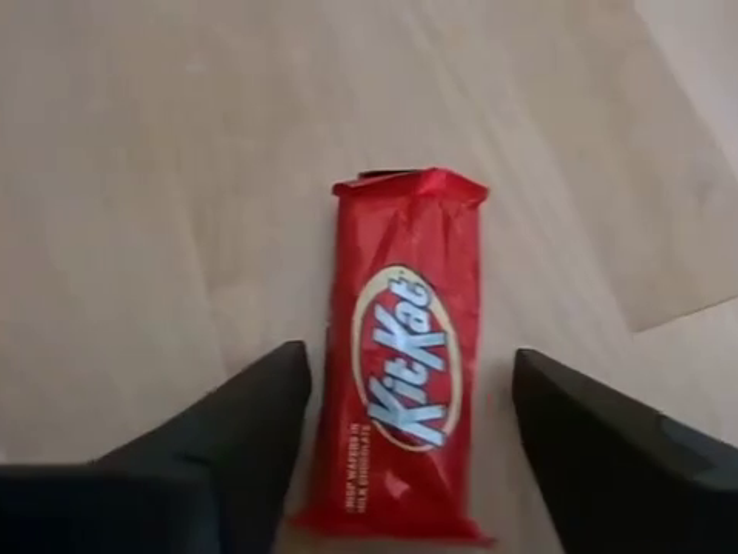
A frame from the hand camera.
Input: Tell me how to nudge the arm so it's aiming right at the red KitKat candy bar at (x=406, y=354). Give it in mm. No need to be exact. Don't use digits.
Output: left by three millimetres, then up by eight millimetres
